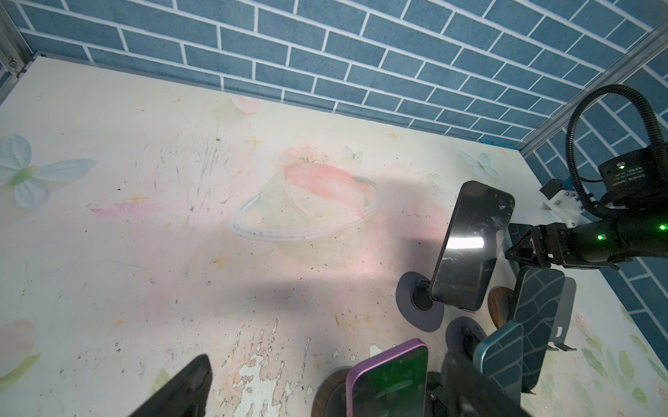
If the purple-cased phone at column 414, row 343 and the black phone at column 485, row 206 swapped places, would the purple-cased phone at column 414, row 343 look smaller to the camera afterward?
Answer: Yes.
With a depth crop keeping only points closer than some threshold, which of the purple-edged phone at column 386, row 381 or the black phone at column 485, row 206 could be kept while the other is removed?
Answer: The purple-edged phone.
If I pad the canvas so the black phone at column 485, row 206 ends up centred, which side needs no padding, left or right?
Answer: Left.
